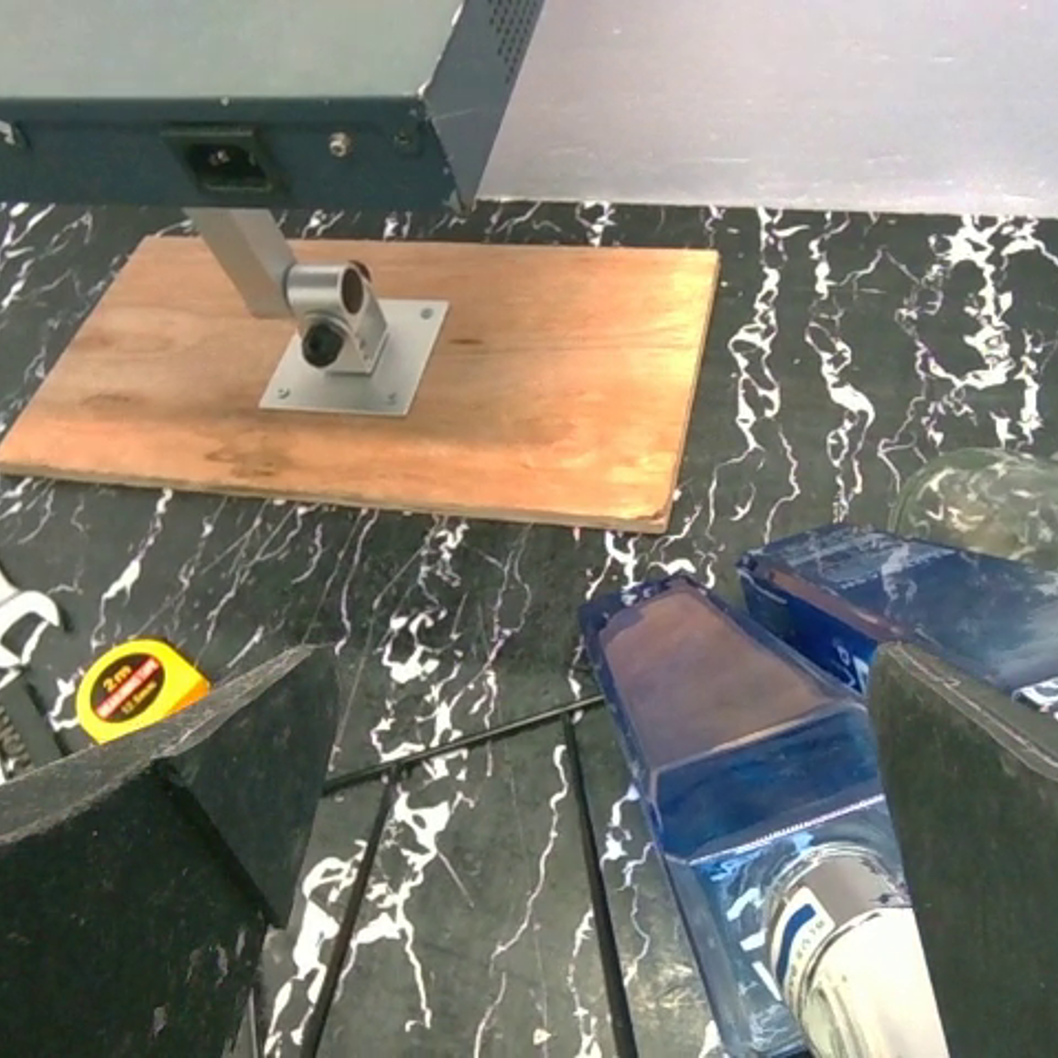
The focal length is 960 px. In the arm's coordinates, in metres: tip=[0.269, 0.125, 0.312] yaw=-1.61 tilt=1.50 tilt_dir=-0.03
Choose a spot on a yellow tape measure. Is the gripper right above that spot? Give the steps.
Yellow tape measure: at (142, 682)
Spot straight below the gripper: (691, 1008)
Offset right in the picture ≈ -0.271 m
Offset up in the picture ≈ 0.156 m
Picture right, in the arm's axes = (cos(yaw), sin(yaw)) = (cos(-1.61), sin(-1.61)) = (-0.039, -0.999)
Picture up, in the arm's axes = (-sin(yaw), cos(yaw)) = (0.999, -0.039)
Move = offset right × picture right + offset up × picture up = -0.271 × (-0.039, -0.999) + 0.156 × (0.999, -0.039) = (0.166, 0.265) m
Target = tip + move = (0.269, 0.125) + (0.166, 0.265) = (0.435, 0.390) m
Distance to move = √(0.166² + 0.265²) = 0.313 m
Lined up (within 0.02 m)? 0.313 ≥ 0.02, so no
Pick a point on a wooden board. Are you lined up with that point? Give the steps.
Wooden board: at (538, 439)
Spot straight below the gripper: (691, 1008)
Offset right in the picture ≈ -0.071 m
Offset up in the picture ≈ 0.302 m
Picture right, in the arm's axes = (cos(yaw), sin(yaw)) = (cos(-1.61), sin(-1.61)) = (-0.039, -0.999)
Picture up, in the arm's axes = (-sin(yaw), cos(yaw)) = (0.999, -0.039)
Move = offset right × picture right + offset up × picture up = -0.071 × (-0.039, -0.999) + 0.302 × (0.999, -0.039) = (0.304, 0.059) m
Target = tip + move = (0.269, 0.125) + (0.304, 0.059) = (0.573, 0.184) m
Distance to move = √(0.304² + 0.059²) = 0.310 m
Lined up (within 0.02 m)? 0.310 ≥ 0.02, so no
